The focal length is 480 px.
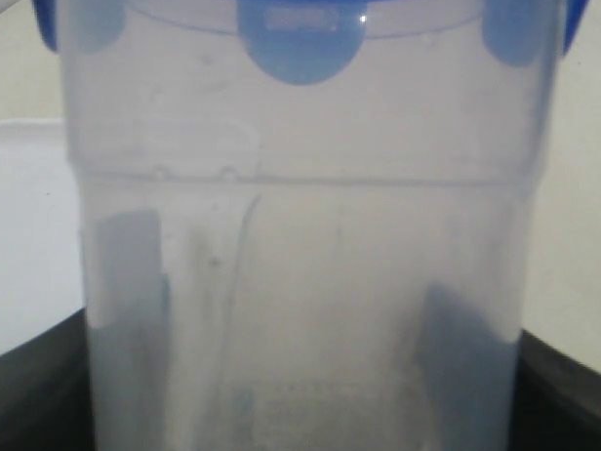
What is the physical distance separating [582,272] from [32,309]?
0.239 m

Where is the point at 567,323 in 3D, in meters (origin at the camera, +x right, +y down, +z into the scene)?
(0.106, 0.039, 0.194)

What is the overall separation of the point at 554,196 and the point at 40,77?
37.3cm

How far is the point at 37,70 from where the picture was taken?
15.24 inches

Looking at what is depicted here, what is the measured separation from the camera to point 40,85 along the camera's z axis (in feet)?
1.209

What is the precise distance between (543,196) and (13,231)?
27.2 centimetres

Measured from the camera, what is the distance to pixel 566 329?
193mm

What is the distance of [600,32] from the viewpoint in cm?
38.5

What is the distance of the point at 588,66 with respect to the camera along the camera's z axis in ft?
1.130

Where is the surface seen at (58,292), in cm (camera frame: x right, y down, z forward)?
(-10.8, 3.0, 21.8)

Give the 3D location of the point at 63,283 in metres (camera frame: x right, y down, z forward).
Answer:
(-0.107, 0.026, 0.221)

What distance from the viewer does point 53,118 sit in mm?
324

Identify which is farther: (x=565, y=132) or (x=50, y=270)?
(x=565, y=132)

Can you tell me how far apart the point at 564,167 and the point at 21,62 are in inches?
16.28

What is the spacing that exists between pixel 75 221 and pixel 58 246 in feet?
0.059

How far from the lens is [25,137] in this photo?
0.307m

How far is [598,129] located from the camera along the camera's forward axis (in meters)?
0.289

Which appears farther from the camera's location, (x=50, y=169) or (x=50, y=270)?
(x=50, y=169)

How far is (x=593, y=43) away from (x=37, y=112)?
41.8 centimetres

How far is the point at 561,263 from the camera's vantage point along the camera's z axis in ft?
0.710
